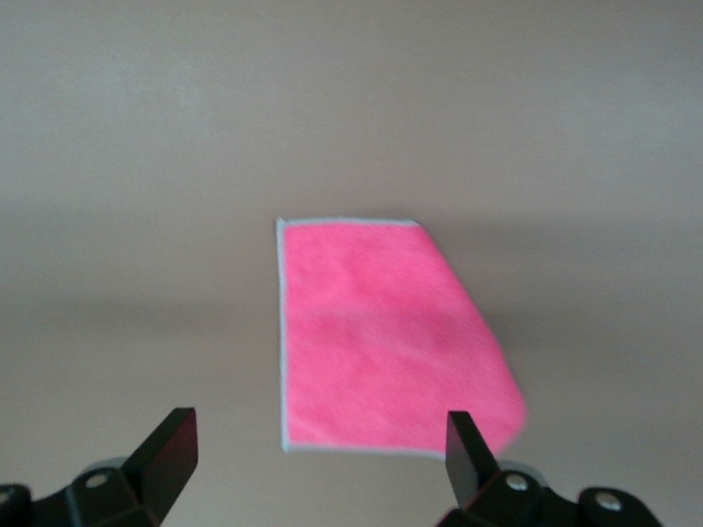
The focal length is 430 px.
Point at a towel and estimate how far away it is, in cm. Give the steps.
Position in the image: (379, 335)
Endpoints: (280, 340), (493, 335)
Size in the image = sqrt((493 - 280)^2 + (340 - 335)^2) = 213 px
Real size: about 19.7 cm
Distance from the camera = focal length * real size / size in the image = 430 * 19.7 / 213 = 39.8 cm
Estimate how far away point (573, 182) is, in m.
0.361
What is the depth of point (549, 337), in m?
0.395
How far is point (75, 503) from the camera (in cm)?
9.7
